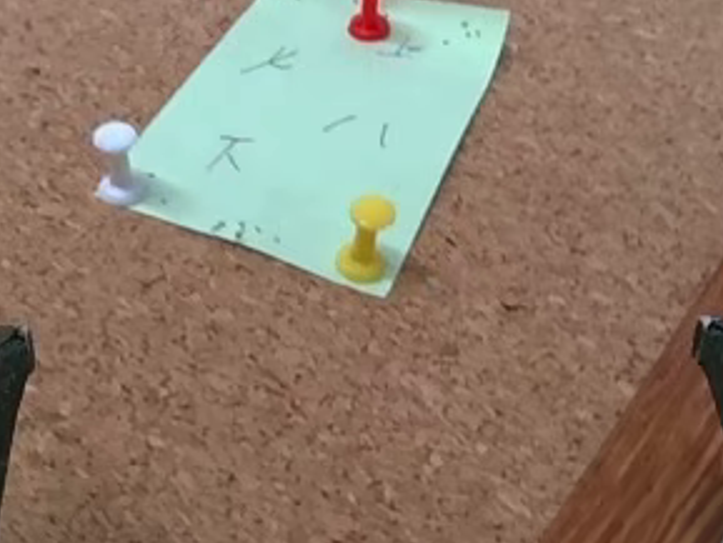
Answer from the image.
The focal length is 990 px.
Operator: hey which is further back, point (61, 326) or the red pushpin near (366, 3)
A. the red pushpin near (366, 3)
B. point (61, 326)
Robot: A
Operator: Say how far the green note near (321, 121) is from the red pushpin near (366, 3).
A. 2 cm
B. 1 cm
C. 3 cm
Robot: C
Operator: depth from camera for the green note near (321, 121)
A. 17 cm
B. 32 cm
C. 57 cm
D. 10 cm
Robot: A
